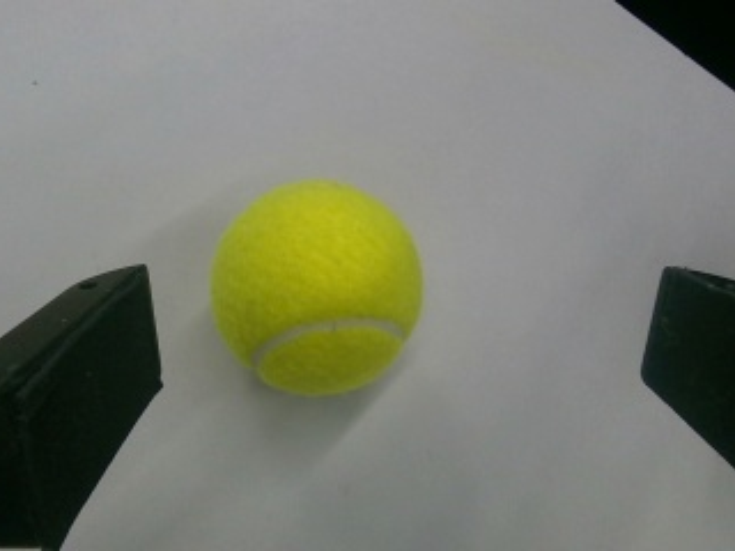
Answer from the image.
Looking at the picture, what's the actual width of the ball?
Answer:
It measures about 6.0 cm.
How far is the ball from me, looking through this camera?
Answer:
About 12.7 cm from the camera.
